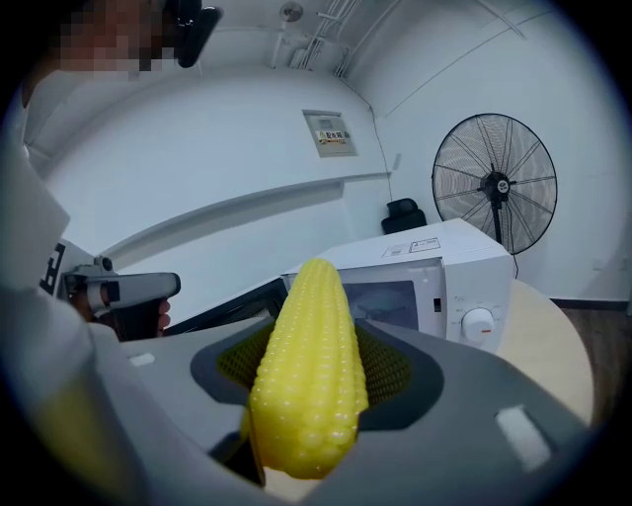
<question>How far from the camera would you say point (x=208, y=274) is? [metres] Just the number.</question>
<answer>0.952</answer>
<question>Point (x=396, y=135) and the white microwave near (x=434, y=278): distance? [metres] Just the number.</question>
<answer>1.757</answer>
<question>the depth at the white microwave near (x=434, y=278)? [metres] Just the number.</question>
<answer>0.168</answer>
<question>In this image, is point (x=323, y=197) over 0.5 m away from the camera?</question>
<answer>yes</answer>
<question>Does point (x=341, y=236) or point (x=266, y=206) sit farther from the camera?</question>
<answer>point (x=341, y=236)</answer>
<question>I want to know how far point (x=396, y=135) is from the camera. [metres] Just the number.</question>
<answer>1.231</answer>
